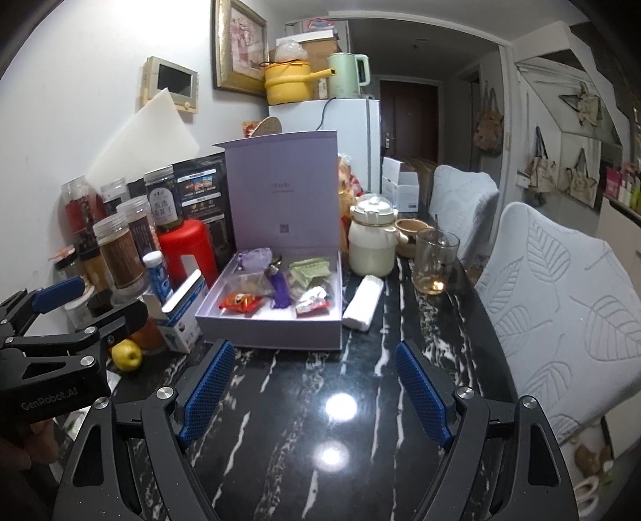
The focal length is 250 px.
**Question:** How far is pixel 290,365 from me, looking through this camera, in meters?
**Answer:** It's about 0.330 m away.

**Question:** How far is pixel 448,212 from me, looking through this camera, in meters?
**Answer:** It's about 0.743 m away.

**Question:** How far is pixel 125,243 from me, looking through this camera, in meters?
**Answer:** It's about 0.279 m away.

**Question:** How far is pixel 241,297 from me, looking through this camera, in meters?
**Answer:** It's about 0.409 m away.

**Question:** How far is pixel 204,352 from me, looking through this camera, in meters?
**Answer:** It's about 0.350 m away.

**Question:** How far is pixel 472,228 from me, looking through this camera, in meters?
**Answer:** It's about 0.532 m away.

